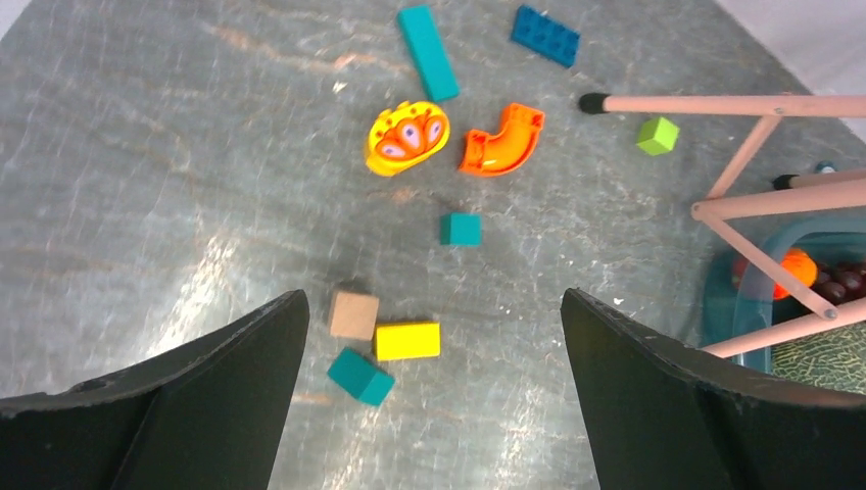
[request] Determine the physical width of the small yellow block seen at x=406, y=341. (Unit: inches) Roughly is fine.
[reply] It measures about 1 in.
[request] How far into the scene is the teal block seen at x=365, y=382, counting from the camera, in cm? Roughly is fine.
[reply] Its depth is about 32 cm.
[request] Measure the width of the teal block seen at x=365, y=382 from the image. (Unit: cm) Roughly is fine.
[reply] Maybe 3 cm.
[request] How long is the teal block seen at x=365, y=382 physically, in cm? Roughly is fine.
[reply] Somewhere around 5 cm.
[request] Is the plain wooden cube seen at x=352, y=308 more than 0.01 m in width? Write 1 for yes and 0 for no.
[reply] 1
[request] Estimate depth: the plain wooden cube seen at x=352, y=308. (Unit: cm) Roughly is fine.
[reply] Roughly 31 cm.
